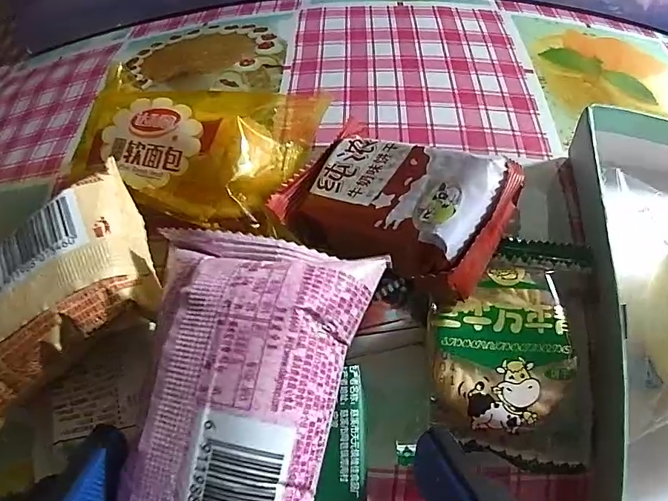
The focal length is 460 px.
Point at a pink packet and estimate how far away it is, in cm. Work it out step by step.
Pixel: (257, 323)
Opposite edges: (144, 423), (321, 459)
Size in pixels = √((321 - 144)² + (459 - 423)²) = 181 px
Real size ≈ 3.9 cm
Depth = focal length · real size / size in pixels = 460 · 3.9 / 181 = 9.9 cm
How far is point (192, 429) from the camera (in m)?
0.092
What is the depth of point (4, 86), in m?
0.292
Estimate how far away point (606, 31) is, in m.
0.183
